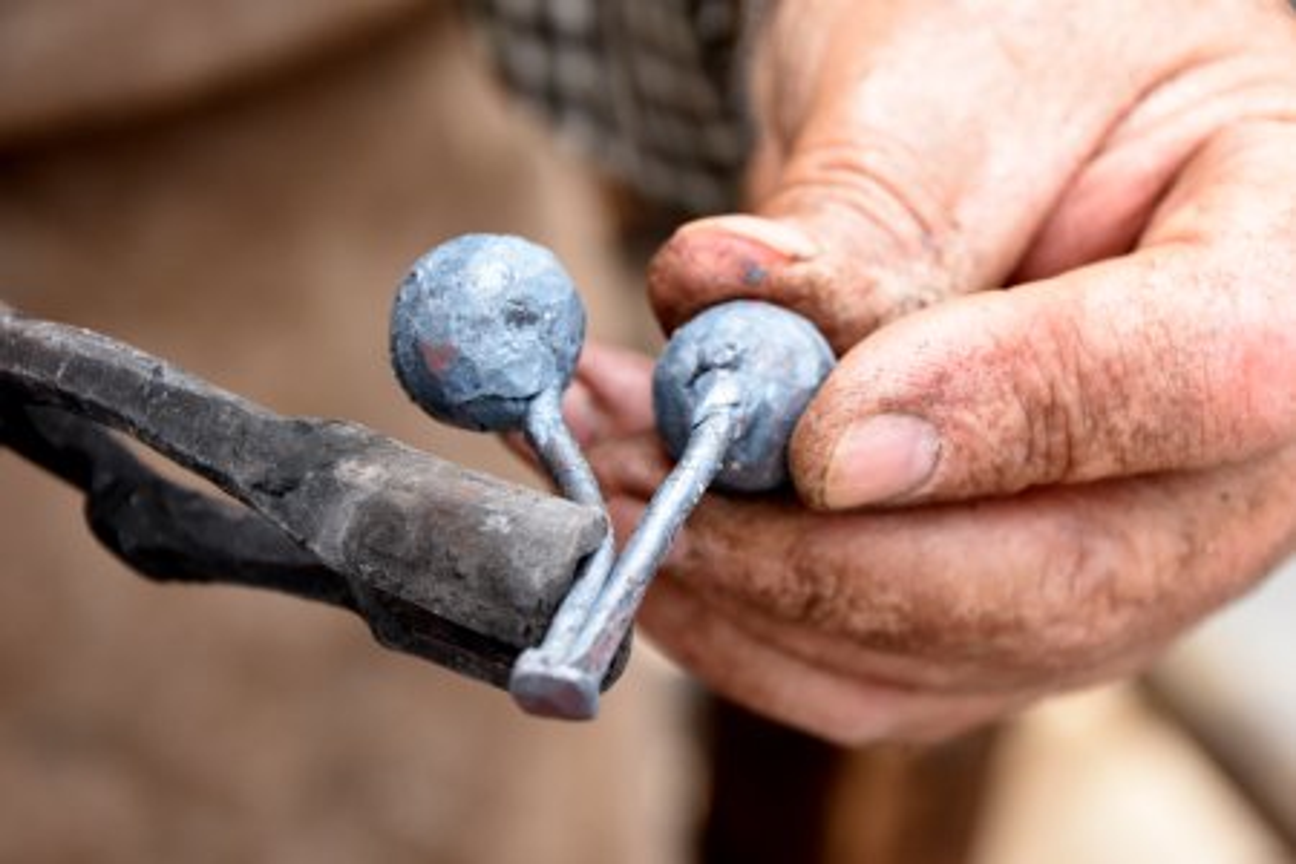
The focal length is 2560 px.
- Would you mind estimating how wide the forged metal ball at (485,329) is?
- Approximately 1.0 in.
- Need the metal rod at (629,574)'s length.
- Approximately 1.7 in.
